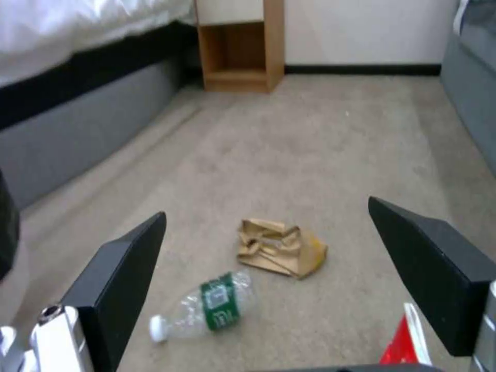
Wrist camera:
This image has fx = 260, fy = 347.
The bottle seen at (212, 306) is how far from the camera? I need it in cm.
Maybe 40 cm.
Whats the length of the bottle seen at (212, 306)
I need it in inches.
7 in or so.
